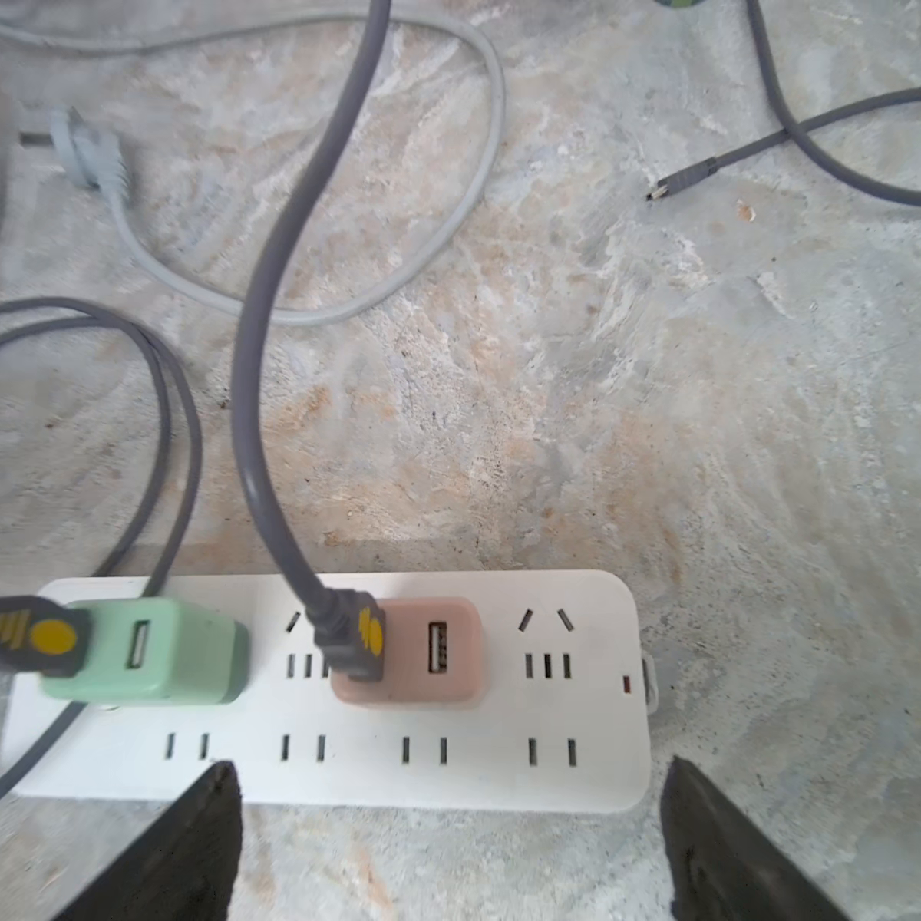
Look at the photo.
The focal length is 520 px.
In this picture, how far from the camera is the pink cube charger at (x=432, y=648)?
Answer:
approximately 5.6 inches
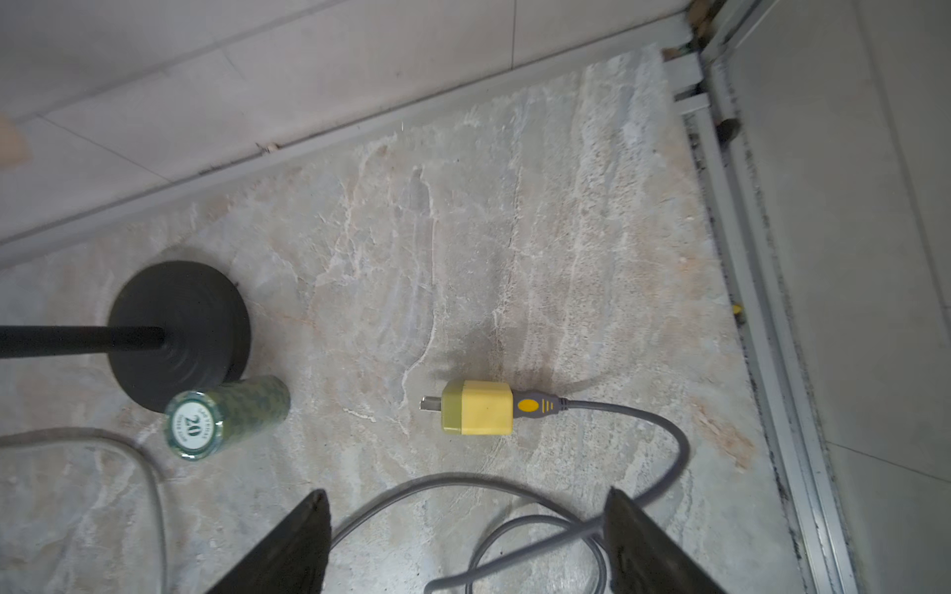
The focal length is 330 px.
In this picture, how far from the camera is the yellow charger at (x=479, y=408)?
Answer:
approximately 8.1 inches
